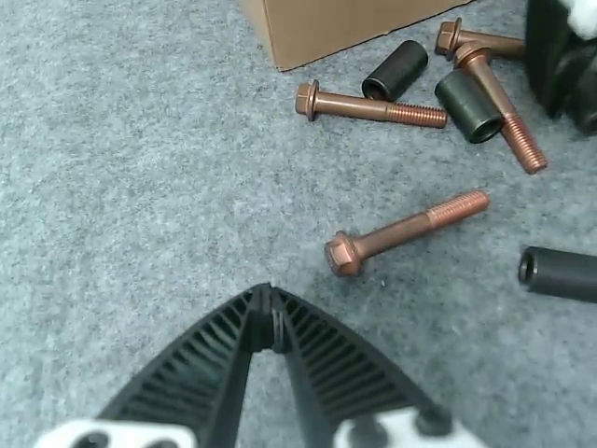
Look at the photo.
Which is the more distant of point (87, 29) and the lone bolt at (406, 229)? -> Point (87, 29)
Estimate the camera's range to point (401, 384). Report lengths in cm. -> ~8.8 cm
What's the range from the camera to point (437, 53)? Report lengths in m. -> ~0.233 m
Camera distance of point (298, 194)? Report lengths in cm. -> ~20.2 cm
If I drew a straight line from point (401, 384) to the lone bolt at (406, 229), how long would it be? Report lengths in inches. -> ~3.9 in
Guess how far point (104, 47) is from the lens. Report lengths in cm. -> ~26.8 cm
